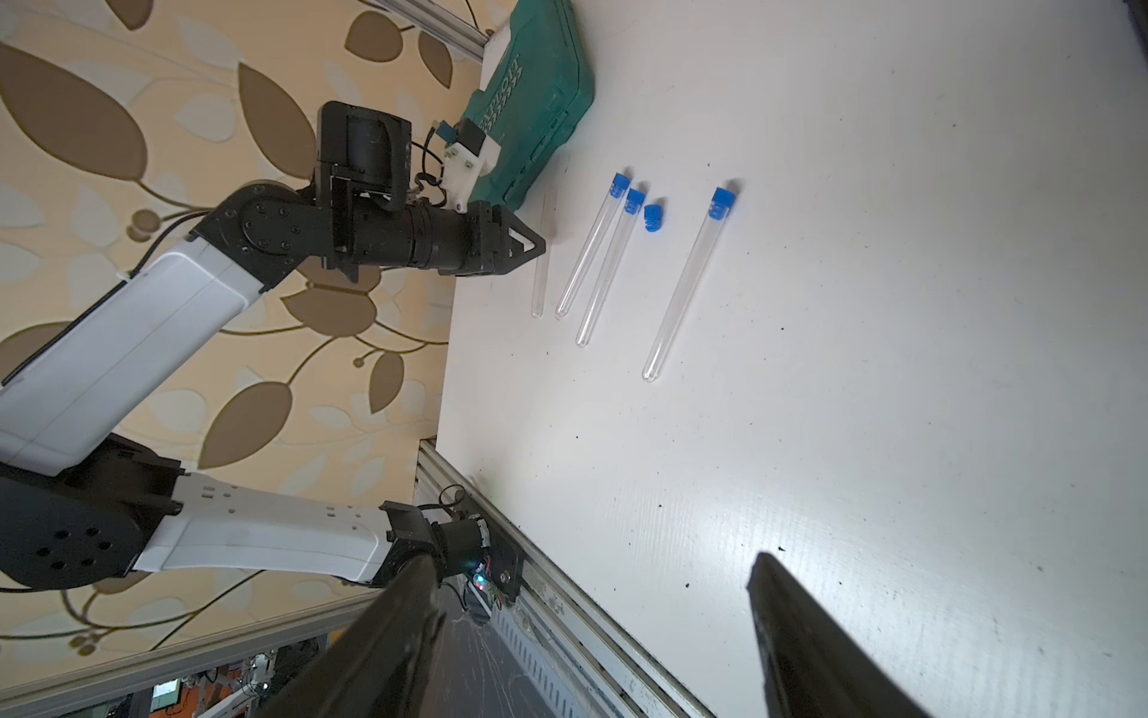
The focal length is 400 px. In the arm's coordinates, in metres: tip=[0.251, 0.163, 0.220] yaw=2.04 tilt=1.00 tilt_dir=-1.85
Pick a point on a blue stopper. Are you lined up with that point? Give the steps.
Blue stopper: pixel (652, 207)
Spot straight below the gripper: (865, 485)
Error right in the image: about -0.144 m
Error up in the image: about 0.212 m
Image right, in the arm's axes = (cos(yaw), sin(yaw)) = (cos(2.04), sin(2.04)) = (-0.452, 0.892)
Image up, in the arm's axes = (-sin(yaw), cos(yaw)) = (-0.892, -0.452)
Move = error right * image right + error up * image up = -0.144 * (-0.452, 0.892) + 0.212 * (-0.892, -0.452) = (-0.124, -0.224) m
New position = tip + move = (0.251, 0.163) + (-0.124, -0.224) = (0.127, -0.061) m
Distance to move = sqrt((-0.124)^2 + (-0.224)^2) = 0.256 m
Lined up (within 0.02 m)? 0.256 >= 0.02, so no
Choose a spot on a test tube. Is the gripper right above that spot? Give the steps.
Test tube: pixel (723, 198)
Spot straight below the gripper: (865, 485)
Error right in the image: about -0.073 m
Error up in the image: about 0.192 m
Image right, in the arm's axes = (cos(yaw), sin(yaw)) = (cos(2.04), sin(2.04)) = (-0.452, 0.892)
Image up, in the arm's axes = (-sin(yaw), cos(yaw)) = (-0.892, -0.452)
Move = error right * image right + error up * image up = -0.073 * (-0.452, 0.892) + 0.192 * (-0.892, -0.452) = (-0.138, -0.152) m
New position = tip + move = (0.251, 0.163) + (-0.138, -0.152) = (0.113, 0.011) m
Distance to move = sqrt((-0.138)^2 + (-0.152)^2) = 0.205 m
Lined up (within 0.02 m)? 0.205 >= 0.02, so no
